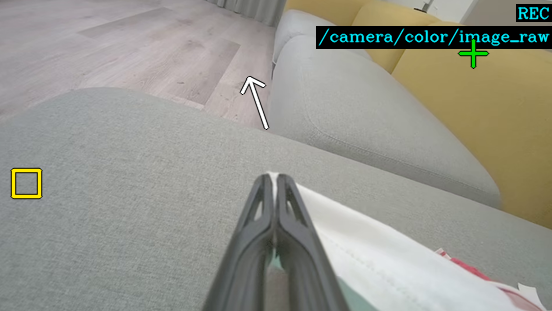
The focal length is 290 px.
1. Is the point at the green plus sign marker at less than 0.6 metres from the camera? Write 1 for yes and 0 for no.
0
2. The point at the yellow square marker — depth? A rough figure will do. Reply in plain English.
0.2 metres from the camera.
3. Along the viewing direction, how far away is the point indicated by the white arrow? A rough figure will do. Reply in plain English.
Maybe 1.7 metres.
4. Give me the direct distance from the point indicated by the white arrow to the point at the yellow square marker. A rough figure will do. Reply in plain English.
I get 1.5 metres.
